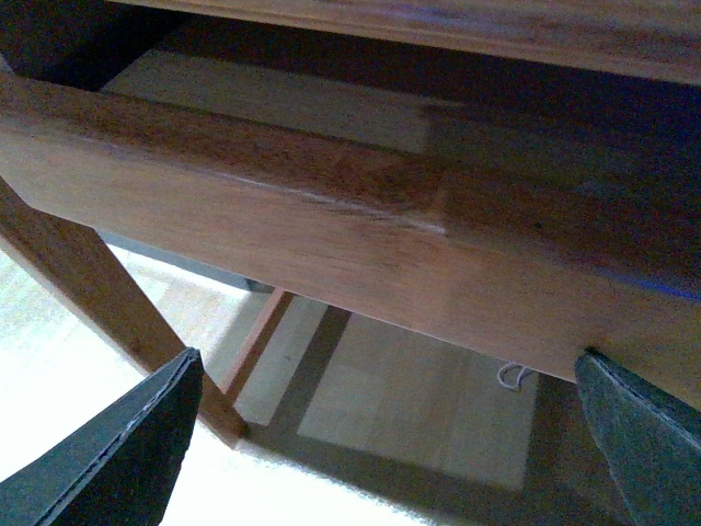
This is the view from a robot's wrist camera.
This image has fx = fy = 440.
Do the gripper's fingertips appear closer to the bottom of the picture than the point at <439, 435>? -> No
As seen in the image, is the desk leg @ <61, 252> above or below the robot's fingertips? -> Above
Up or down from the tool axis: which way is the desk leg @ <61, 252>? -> Down
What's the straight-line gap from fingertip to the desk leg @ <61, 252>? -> Approx. 296mm
